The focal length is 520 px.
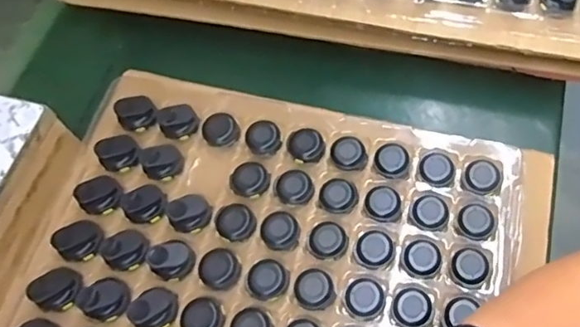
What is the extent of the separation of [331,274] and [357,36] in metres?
0.215

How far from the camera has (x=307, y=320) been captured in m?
0.376

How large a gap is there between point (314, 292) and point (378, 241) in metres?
0.060

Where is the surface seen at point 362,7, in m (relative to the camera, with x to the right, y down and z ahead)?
(0.063, -0.132, 0.443)

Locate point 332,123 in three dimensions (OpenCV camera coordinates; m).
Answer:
(0.038, -0.034, 0.444)

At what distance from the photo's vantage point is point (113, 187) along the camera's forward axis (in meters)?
0.439

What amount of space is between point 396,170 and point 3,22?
411mm

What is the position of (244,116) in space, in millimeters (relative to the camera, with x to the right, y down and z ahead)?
(-35, -39, 458)

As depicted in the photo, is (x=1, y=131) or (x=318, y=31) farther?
(x=318, y=31)

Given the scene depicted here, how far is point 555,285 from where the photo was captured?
1.014ft

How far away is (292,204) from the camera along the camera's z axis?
420 millimetres

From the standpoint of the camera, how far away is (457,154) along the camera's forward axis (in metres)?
0.411

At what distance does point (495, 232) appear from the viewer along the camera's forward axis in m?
0.377

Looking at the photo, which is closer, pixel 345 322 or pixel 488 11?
pixel 345 322

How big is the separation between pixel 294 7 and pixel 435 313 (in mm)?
278

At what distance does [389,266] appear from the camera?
38.2 centimetres

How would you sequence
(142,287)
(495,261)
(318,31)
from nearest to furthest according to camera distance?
(495,261) < (142,287) < (318,31)

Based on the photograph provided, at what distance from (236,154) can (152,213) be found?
0.079 meters

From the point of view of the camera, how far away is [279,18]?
1.606 feet

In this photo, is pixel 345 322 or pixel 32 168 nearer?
pixel 345 322

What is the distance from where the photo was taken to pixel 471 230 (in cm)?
38.0

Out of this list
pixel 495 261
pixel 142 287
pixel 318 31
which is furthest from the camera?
pixel 318 31

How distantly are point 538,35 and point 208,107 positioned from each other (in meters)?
0.284
